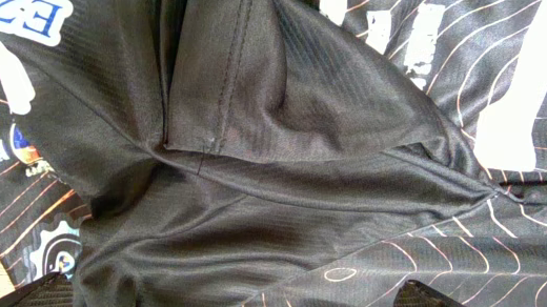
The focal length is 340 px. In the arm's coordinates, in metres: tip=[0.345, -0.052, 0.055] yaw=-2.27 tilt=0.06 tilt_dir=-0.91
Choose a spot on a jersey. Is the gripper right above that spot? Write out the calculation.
Jersey: pixel (245, 191)
Going straight down, the gripper lands at: (232, 195)
Error right in the picture: about 0.006 m
Error up in the picture: about 0.002 m
Picture right, in the arm's axes = (cos(yaw), sin(yaw)) = (cos(-2.27), sin(-2.27)) = (-0.644, -0.765)
Picture up, in the arm's axes = (-sin(yaw), cos(yaw)) = (0.765, -0.644)
Move = error right * picture right + error up * picture up = 0.006 * (-0.644, -0.765) + 0.002 * (0.765, -0.644) = (-0.002, -0.006) m
Target = tip + move = (0.345, -0.052) + (-0.002, -0.006) = (0.343, -0.058) m
Length of the move = sqrt((-0.002)^2 + (-0.006)^2) = 0.006 m
Lined up (within 0.02 m)? 0.006 < 0.02, so yes
